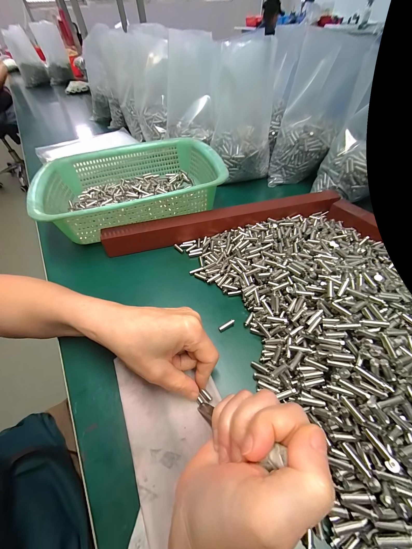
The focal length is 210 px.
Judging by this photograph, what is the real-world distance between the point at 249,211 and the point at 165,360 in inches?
10.28

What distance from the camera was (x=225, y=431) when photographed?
0.448 ft

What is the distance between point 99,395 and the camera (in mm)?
206

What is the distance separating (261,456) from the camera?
111mm

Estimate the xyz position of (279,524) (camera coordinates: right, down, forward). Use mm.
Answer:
(30, 101, 84)

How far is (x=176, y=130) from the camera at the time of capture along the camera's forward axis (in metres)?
0.46

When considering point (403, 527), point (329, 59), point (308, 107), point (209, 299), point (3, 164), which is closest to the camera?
point (403, 527)

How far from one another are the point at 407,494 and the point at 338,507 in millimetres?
45

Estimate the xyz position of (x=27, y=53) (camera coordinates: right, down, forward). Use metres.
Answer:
(-0.915, -1.135, 1.064)

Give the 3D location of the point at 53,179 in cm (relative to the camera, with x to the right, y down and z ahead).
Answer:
(-26.9, -16.7, 36.5)

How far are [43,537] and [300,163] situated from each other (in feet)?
2.10

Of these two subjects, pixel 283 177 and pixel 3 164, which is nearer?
pixel 283 177

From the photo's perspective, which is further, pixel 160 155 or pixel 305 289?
pixel 160 155

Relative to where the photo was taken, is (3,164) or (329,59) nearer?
(329,59)

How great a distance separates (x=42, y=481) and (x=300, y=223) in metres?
0.48

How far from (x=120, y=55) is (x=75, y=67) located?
93.7cm

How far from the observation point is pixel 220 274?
0.960ft

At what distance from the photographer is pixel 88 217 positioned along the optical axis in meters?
0.30

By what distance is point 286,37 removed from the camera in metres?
0.39

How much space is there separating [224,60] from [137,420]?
543 millimetres

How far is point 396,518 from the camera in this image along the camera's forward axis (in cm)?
13.4

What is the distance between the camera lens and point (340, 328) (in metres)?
0.19

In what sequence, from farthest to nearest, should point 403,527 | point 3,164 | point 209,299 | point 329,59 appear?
point 3,164, point 329,59, point 209,299, point 403,527
